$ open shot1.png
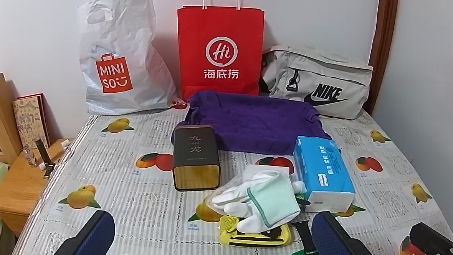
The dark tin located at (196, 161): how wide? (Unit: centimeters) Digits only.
7.8
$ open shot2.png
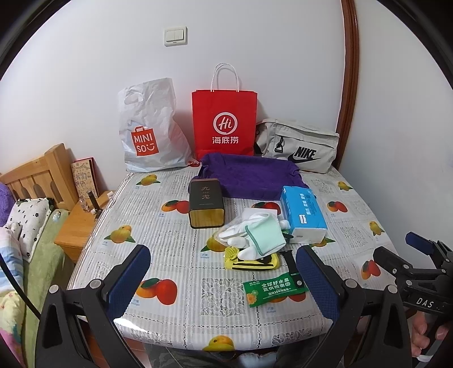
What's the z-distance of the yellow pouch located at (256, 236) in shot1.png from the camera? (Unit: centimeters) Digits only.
31.7
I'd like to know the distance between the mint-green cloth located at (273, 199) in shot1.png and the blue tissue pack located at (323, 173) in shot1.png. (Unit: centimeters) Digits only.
12.4
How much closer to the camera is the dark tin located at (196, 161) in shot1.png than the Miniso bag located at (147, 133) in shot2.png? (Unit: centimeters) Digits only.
9.2
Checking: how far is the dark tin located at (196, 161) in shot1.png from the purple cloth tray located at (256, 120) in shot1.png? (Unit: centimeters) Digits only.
27.5
